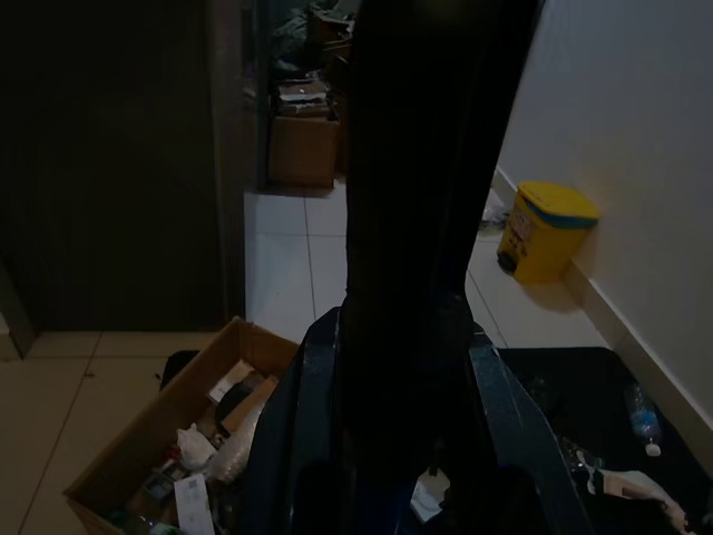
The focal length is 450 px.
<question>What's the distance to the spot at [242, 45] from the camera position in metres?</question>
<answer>approx. 0.760 m</answer>
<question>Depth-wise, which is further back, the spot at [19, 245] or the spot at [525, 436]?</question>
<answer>the spot at [19, 245]</answer>
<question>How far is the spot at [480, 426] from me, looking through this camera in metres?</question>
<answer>approx. 0.067 m</answer>
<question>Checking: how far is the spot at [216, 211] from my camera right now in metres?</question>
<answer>approx. 0.929 m</answer>
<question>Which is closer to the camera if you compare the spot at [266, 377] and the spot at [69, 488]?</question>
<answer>the spot at [69, 488]</answer>
